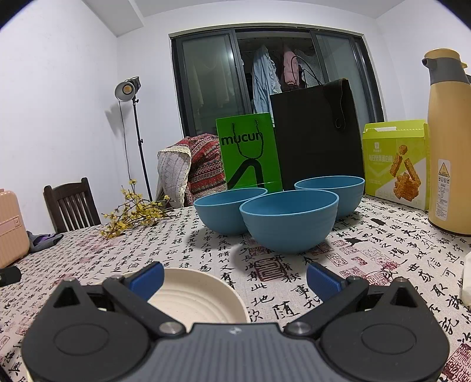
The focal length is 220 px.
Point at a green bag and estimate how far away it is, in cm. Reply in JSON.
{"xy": [249, 154], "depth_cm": 66.2}
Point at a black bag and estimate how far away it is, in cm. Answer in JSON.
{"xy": [318, 137], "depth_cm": 58.2}
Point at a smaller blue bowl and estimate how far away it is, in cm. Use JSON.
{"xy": [218, 210], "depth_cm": 38.4}
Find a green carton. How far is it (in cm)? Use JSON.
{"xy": [396, 155], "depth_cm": 40.1}
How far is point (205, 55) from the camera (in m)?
1.902
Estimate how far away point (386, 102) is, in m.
2.022
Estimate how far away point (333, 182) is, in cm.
48.4
